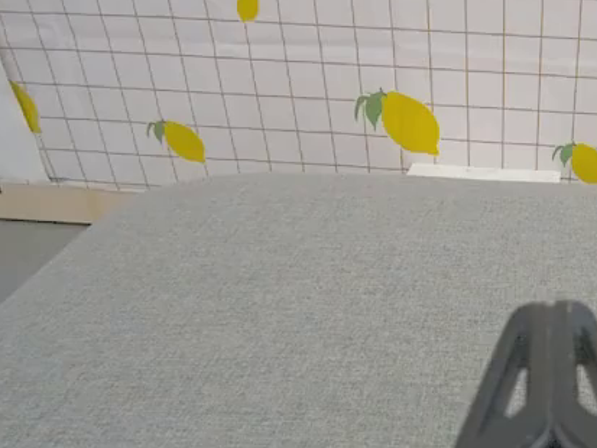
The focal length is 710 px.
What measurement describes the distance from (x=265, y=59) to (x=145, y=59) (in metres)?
0.17

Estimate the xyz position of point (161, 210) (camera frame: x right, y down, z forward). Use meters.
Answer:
(-0.085, -0.009, 0.514)

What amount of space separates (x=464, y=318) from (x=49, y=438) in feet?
0.60

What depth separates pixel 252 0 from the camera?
992mm

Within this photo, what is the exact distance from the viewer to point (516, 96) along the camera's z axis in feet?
3.04

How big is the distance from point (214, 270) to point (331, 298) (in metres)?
0.08

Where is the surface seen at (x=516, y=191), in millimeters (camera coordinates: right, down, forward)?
(141, -24, 454)

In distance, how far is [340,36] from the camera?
97.4cm

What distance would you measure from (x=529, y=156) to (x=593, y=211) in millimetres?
571

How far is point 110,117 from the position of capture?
45.48 inches

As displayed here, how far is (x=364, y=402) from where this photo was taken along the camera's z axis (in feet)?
0.98

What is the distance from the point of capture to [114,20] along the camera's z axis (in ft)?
3.51

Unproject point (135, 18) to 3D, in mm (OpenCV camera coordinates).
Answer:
(-203, -272, 1059)

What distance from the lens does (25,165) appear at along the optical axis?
125.1cm

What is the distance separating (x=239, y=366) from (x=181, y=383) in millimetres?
25

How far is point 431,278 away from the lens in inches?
14.51

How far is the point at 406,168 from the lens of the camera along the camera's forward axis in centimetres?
103.6
